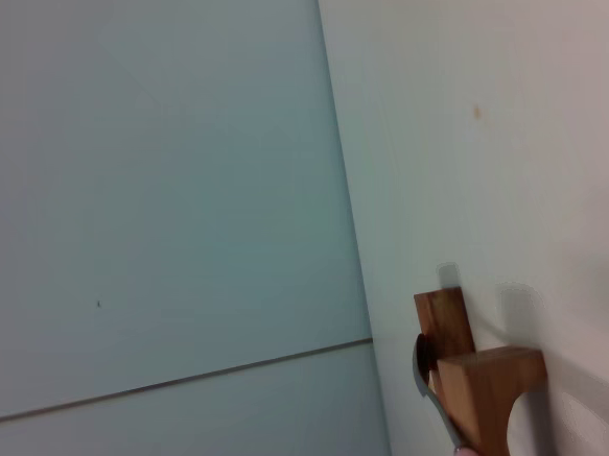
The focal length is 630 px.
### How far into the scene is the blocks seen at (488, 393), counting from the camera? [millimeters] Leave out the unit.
239

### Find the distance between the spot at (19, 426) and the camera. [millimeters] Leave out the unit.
548

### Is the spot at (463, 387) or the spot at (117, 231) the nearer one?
spot at (463, 387)

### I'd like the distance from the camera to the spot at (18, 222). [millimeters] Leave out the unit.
548

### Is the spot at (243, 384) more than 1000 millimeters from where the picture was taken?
no

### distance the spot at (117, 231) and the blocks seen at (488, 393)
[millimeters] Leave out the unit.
399

